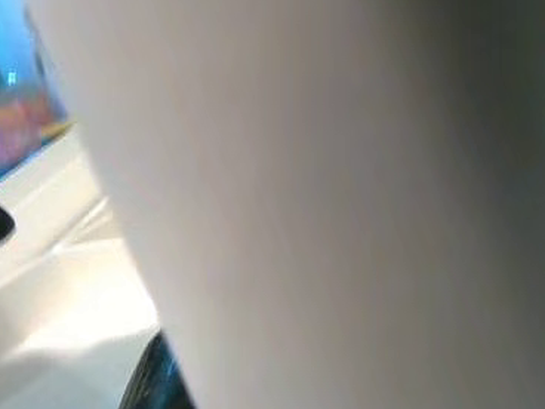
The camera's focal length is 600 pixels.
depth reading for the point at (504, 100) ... 4.5cm
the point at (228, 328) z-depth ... 6.1cm
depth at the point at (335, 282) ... 5.3cm
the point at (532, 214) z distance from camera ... 5.0cm
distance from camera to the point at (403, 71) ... 4.4cm
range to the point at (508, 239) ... 5.0cm
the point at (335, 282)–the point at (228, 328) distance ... 1.3cm
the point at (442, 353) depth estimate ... 5.6cm
